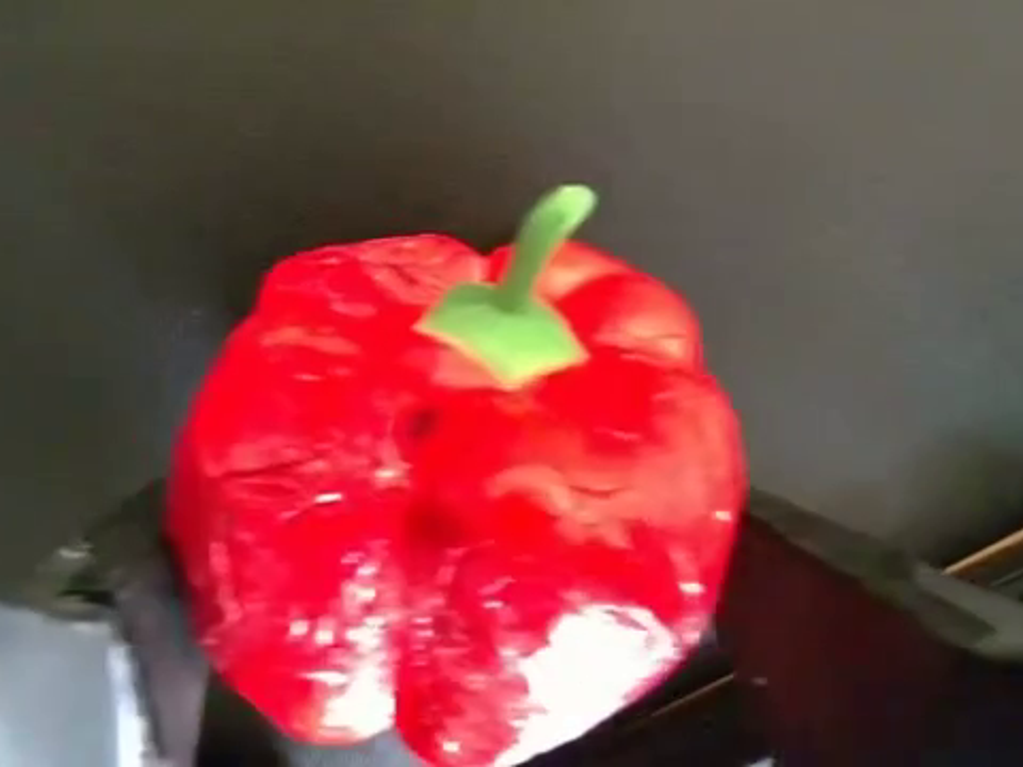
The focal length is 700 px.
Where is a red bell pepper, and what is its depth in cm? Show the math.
Position in the image: (455, 491)
Edges: (170, 484), (738, 519)
Apparent span = √((738 - 170)² + (519 - 484)²) = 569 px
Physical span ≈ 6.4 cm
Depth = focal length × physical span / apparent span = 700 × 6.4 / 569 = 7.9 cm
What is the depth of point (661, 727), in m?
0.160
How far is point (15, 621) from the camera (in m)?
0.043
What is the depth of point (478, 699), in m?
0.076
